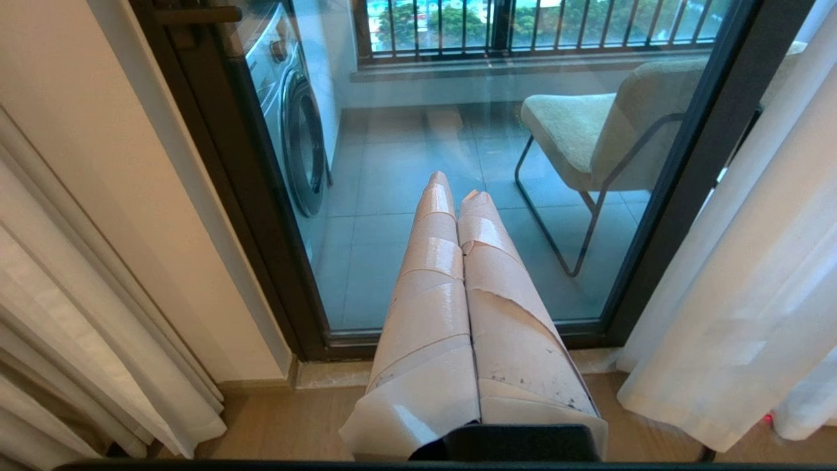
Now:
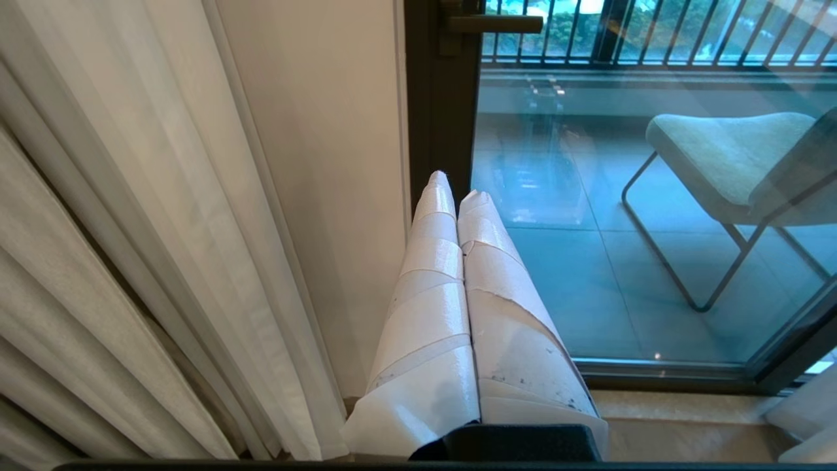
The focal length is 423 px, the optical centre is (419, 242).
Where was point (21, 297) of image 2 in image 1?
out of view
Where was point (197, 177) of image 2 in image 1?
out of view
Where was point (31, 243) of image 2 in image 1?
out of view
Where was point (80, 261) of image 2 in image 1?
out of view
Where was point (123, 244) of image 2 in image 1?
out of view
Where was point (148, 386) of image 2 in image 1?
out of view
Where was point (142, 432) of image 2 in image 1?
out of view
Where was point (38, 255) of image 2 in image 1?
out of view
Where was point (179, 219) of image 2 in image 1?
out of view
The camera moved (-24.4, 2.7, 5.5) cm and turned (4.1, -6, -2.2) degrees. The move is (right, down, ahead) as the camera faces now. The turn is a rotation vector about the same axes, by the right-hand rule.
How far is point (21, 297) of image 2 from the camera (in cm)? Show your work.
Same point in image 1: out of view, so can't triangulate
Depth by eye ≈ 54.2 cm
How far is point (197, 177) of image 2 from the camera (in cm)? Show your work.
Same point in image 1: out of view, so can't triangulate
Depth by eye ≈ 48.1 cm
